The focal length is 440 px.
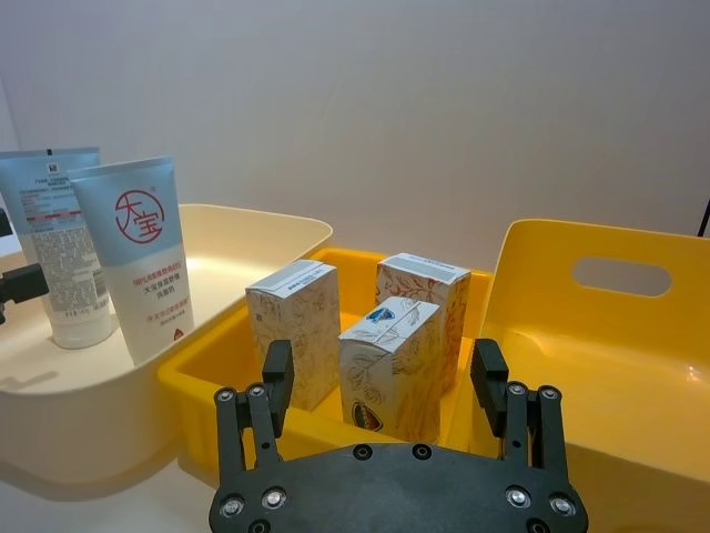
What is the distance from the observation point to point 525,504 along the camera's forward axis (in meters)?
0.103

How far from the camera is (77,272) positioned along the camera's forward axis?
376mm

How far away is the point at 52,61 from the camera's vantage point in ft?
2.081

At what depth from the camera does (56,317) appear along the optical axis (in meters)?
0.382

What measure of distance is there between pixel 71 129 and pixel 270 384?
0.708 meters

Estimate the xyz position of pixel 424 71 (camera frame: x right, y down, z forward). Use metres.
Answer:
(0.070, -0.203, 0.451)

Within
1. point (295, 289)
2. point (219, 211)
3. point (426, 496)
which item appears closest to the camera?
point (426, 496)

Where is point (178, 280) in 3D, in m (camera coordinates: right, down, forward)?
(-0.137, 0.011, 0.333)

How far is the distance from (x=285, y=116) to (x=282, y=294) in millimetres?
322

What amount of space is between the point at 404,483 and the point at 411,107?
0.429m

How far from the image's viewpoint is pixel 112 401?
0.238 meters

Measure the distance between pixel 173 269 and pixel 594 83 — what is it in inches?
15.84

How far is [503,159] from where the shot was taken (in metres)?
0.452

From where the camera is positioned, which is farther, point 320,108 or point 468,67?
point 320,108

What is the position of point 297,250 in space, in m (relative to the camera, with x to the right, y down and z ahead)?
(-0.072, -0.020, 0.533)

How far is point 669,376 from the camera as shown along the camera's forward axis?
0.373 meters

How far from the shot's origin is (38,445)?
24.1 centimetres

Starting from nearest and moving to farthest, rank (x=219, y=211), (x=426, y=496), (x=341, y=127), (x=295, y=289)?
(x=426, y=496)
(x=295, y=289)
(x=341, y=127)
(x=219, y=211)

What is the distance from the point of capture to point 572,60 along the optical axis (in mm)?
398

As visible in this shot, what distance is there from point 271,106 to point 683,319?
48.3 centimetres

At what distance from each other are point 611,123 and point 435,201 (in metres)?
0.185

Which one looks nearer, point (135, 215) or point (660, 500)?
point (660, 500)
